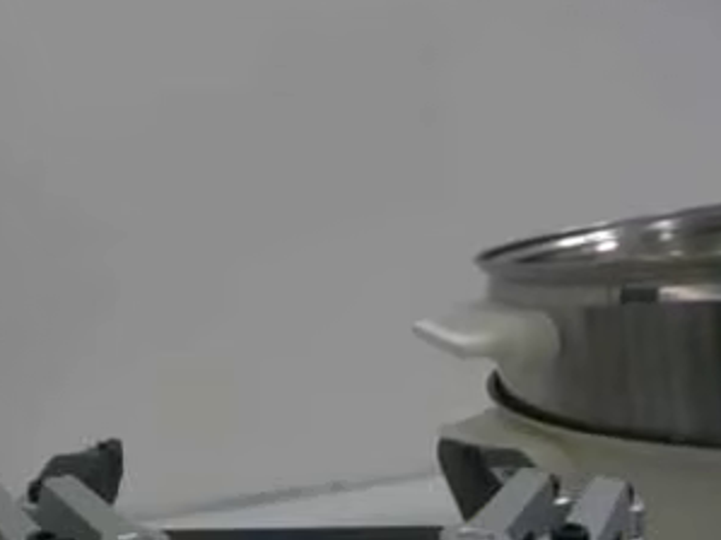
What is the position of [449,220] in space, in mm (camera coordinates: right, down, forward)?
(77, -45, 741)

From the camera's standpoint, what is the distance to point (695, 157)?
30.32 inches

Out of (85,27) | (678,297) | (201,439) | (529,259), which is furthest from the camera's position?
(201,439)

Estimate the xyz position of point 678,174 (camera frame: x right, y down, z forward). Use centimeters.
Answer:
(28.5, -8.7, 77.0)

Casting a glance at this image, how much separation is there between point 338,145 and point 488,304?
0.37 m

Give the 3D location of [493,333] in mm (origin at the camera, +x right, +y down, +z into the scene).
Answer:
(56, 28, 356)

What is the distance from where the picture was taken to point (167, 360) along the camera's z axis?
0.71 m

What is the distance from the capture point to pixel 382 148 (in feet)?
2.37

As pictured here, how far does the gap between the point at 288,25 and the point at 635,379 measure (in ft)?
1.61

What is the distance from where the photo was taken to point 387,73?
28.21 inches

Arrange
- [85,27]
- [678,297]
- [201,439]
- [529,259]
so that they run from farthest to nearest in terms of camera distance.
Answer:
[201,439] → [85,27] → [529,259] → [678,297]

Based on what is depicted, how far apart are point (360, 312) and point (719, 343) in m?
0.46

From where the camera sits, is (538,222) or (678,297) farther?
(538,222)

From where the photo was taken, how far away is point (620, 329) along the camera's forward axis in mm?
318

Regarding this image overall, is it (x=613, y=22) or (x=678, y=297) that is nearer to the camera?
(x=678, y=297)

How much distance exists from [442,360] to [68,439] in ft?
1.17

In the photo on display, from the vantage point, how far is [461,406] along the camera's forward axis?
76.2 cm

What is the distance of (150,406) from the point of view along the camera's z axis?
2.347ft

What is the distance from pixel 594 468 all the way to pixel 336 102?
45.8cm

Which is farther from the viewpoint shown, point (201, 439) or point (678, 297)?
point (201, 439)

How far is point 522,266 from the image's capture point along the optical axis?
1.201ft

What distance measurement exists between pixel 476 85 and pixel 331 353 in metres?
0.27

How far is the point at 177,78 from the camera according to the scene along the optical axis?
27.04 inches
